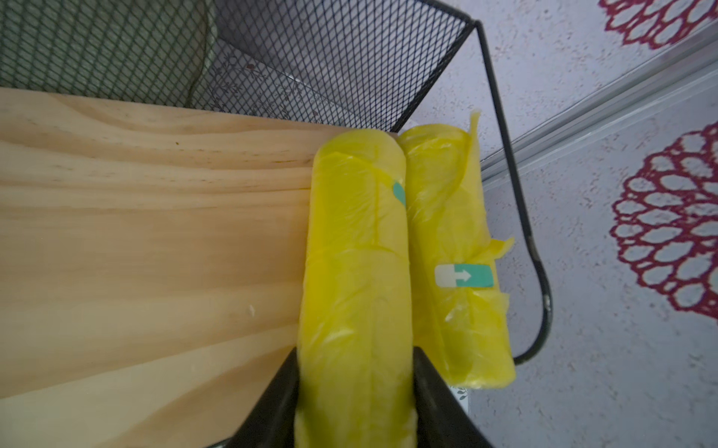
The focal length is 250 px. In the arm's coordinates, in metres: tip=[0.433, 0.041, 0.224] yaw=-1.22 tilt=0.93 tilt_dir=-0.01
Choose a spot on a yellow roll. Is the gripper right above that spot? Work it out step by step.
Yellow roll: at (355, 406)
Going straight down, the gripper lands at: (357, 362)
Gap right in the picture ≈ -0.009 m
Gap up in the picture ≈ -0.008 m
Picture right, in the arm's axes = (cos(yaw), sin(yaw)) = (cos(-1.22), sin(-1.22)) = (0.344, -0.939)
Picture up, in the arm's axes = (-sin(yaw), cos(yaw)) = (0.939, 0.344)
Move = gap right * picture right + gap up * picture up = -0.009 * (0.344, -0.939) + (-0.008) * (0.939, 0.344) = (-0.011, 0.006) m
Target = tip + move = (0.433, 0.041) + (-0.011, 0.006) = (0.422, 0.047) m
Length of the move = sqrt((-0.011)^2 + 0.006^2) = 0.013 m
Lined up (within 0.02 m)? 0.013 < 0.02, so yes
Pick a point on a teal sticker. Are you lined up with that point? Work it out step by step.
Teal sticker: at (452, 276)
Going straight down, the gripper lands at: (357, 362)
Gap right in the picture ≈ 0.048 m
Gap up in the picture ≈ 0.033 m
Picture right, in the arm's axes = (cos(yaw), sin(yaw)) = (cos(-1.22), sin(-1.22)) = (0.344, -0.939)
Picture up, in the arm's axes = (-sin(yaw), cos(yaw)) = (0.939, 0.344)
Move = gap right * picture right + gap up * picture up = 0.048 * (0.344, -0.939) + 0.033 * (0.939, 0.344) = (0.047, -0.034) m
Target = tip + move = (0.433, 0.041) + (0.047, -0.034) = (0.480, 0.007) m
Length of the move = sqrt(0.047^2 + (-0.034)^2) = 0.058 m
Lined up (within 0.02 m)? 0.058 >= 0.02, so no
